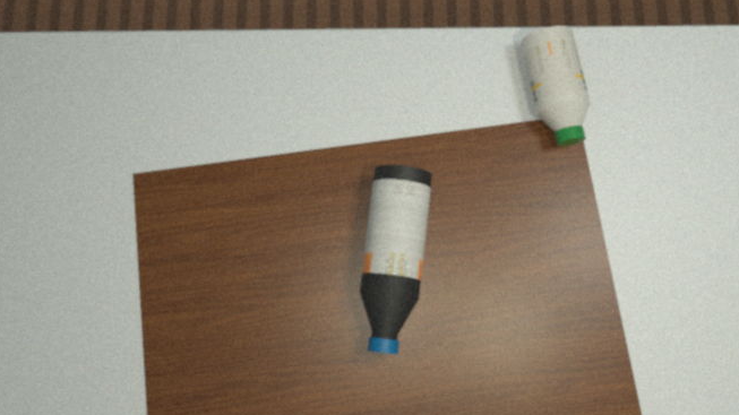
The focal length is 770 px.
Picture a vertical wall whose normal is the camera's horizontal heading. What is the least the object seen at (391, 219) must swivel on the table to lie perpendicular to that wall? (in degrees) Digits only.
11
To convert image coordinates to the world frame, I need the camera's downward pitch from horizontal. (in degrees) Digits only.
80
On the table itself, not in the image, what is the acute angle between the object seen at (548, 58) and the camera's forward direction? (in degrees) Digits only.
6
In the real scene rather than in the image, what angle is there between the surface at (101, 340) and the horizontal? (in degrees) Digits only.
0
